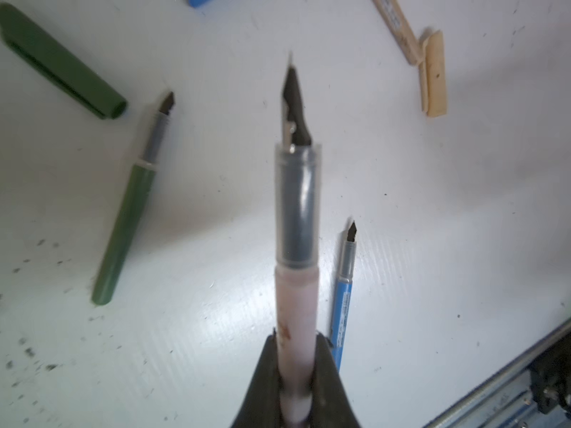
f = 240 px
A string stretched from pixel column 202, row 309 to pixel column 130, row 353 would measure 5 cm.
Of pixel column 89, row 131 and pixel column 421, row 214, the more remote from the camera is pixel column 421, row 214.
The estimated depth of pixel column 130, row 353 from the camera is 16 cm.
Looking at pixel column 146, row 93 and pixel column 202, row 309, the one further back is pixel column 202, row 309.
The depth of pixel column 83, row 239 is 14 cm.
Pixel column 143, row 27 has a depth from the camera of 14 cm.
